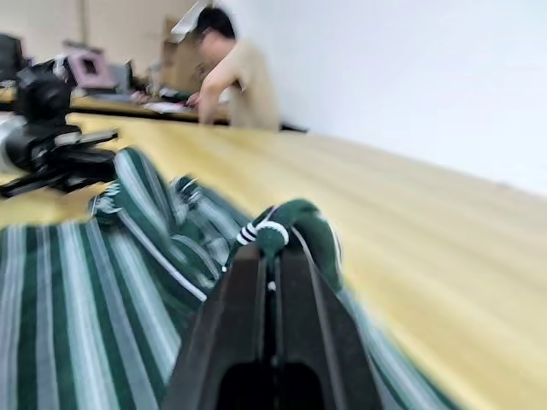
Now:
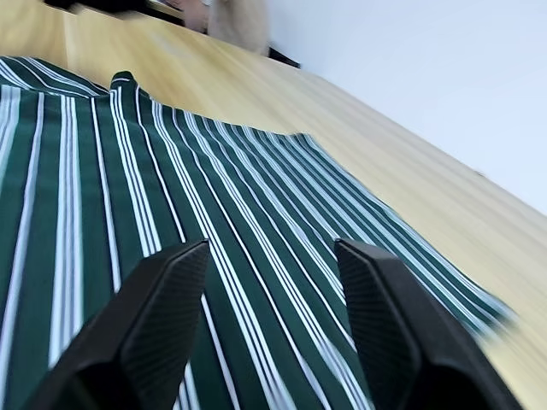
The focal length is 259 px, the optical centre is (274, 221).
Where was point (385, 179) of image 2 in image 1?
[436, 208]
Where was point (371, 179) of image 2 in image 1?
[424, 211]
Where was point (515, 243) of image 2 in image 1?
out of view
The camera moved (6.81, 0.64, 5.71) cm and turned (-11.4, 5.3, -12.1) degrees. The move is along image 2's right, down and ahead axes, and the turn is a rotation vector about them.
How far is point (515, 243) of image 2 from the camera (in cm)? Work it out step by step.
In image 1: out of view, so can't triangulate
Depth by eye ≈ 37.4 cm
